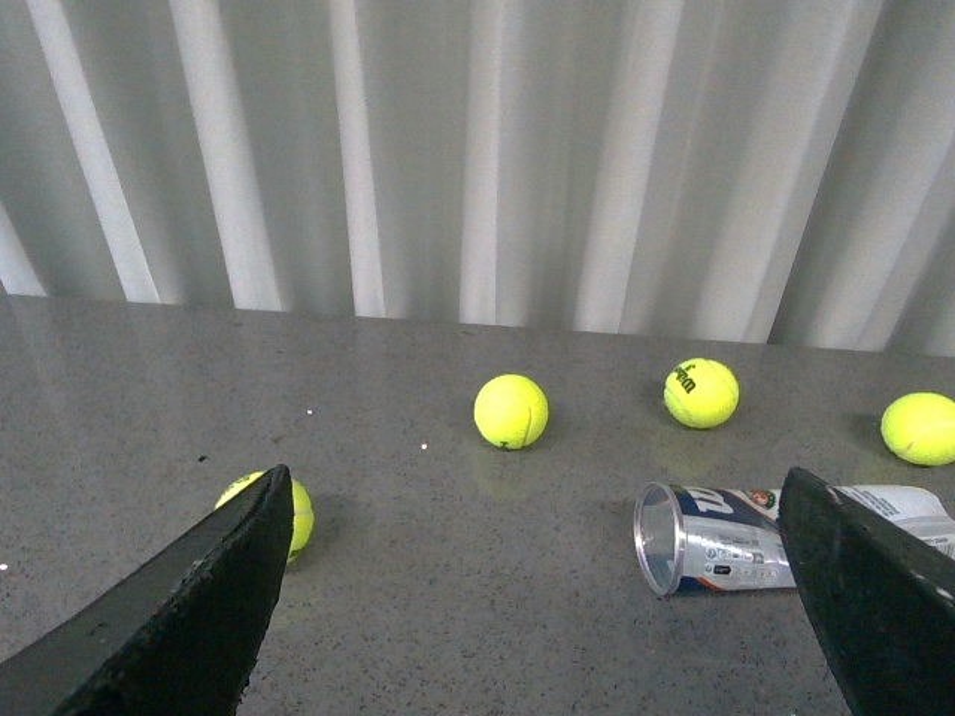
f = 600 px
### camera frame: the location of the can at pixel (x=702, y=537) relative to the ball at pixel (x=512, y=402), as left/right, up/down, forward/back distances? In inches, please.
right: 4.6 in, down: 3.2 in, back: 5.3 in

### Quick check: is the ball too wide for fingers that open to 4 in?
no

